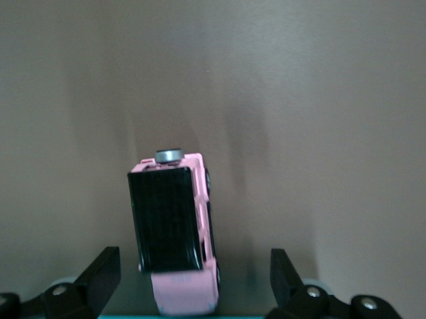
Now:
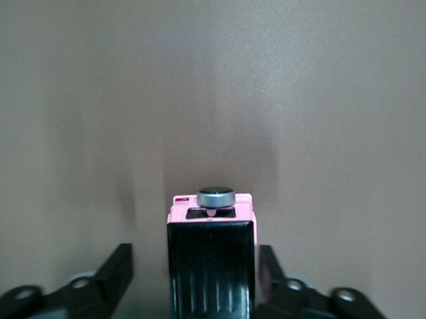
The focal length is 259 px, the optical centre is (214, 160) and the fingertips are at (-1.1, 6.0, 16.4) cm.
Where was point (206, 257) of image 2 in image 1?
[156, 196]
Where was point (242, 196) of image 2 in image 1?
[194, 156]
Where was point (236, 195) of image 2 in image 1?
[189, 154]
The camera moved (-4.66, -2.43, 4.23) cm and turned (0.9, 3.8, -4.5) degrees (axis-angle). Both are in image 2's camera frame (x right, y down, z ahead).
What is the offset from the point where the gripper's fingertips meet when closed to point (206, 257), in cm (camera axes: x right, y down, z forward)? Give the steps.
Match in image 1: (156, 196)
Lens distortion: small
Corrected for the turn = (156, 196) rotated by (-0.9, -3.8, 4.5) degrees = (135, 195)
Parallax in x = 135 - 206 = -71 px
Pixels from centre = 135 - 214 = -79 px
Depth = (focal length · move right - pixels from centre · move ahead) / parallax = (259 · (-4.66) - (-79) · 4.23) / (-71) = (-1206.94 - (-334.17)) / (-71) = -872.77 / (-71) = 12.3 cm
Right of the camera = (x - centre x) · depth / focal length = (206 - 214) · 12.3 / 259 = -0.4 cm
Down from the camera = (y - centre y) · depth / focal length = (257 - 160) · 12.3 / 259 = 4.6 cm
Offset = (right, down, depth) - fingertips = (-0.4, 4.6, 12.3) - (-1.1, 6.0, 16.4) = (0.7, -1.4, -4.1) cm
Between the fingers? maybe
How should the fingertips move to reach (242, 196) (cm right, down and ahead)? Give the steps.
Match in image 1: (194, 156)
Lens distortion: small
Corrected for the turn = (194, 156) rotated by (-0.9, -3.8, 4.5) degrees = (177, 158)
Parallax in x = 177 - 242 = -65 px
Pixels from centre = 177 - 214 = -37 px
Depth = (focal length · move right - pixels from centre · move ahead) / parallax = (259 · (-4.66) - (-37) · 4.23) / (-65) = (-1206.94 - (-156.51)) / (-65) = -1050.43 / (-65) = 16.2 cm
Right of the camera = (x - centre x) · depth / focal length = (242 - 214) · 16.2 / 259 = 1.8 cm
Down from the camera = (y - centre y) · depth / focal length = (196 - 160) · 16.2 / 259 = 2.3 cm
Offset = (right, down, depth) - fingertips = (1.8, 2.3, 16.2) - (-1.1, 6.0, 16.4) = (2.9, -3.7, -0.2) cm
Between the fingers? no
